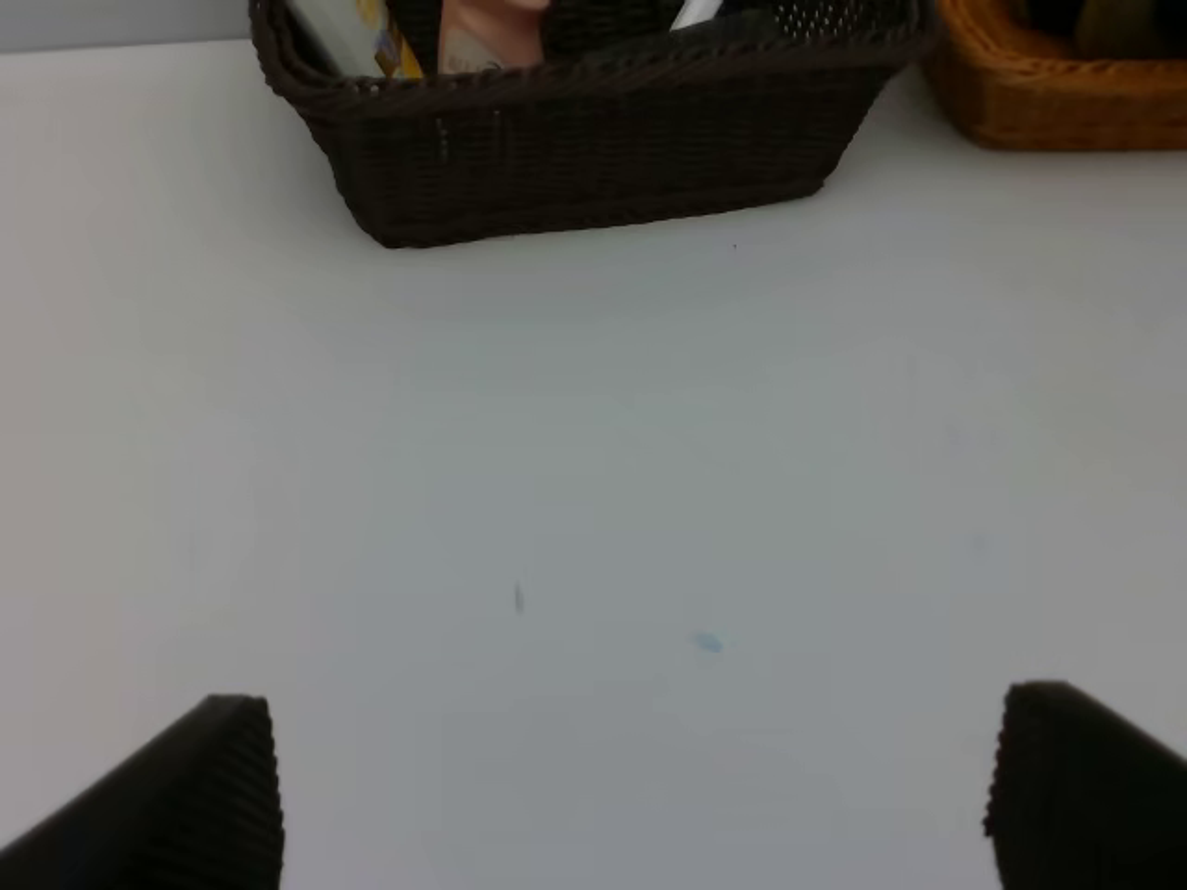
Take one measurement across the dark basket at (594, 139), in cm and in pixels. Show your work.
Real size ≈ 19.8 cm
Opposite edges: (306, 123), (859, 123)
Size in the image = 859 - 306 = 553 px
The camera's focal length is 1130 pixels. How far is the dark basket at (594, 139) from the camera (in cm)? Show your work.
Distance = focal length · real size / size in the image = 1130 · 19.8 / 553 = 40.5 cm
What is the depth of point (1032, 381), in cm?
40.7
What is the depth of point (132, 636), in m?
0.319
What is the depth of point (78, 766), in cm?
29.4
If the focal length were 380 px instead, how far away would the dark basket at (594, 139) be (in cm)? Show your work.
Distance = focal length · real size / size in the image = 380 · 19.8 / 553 = 13.6 cm
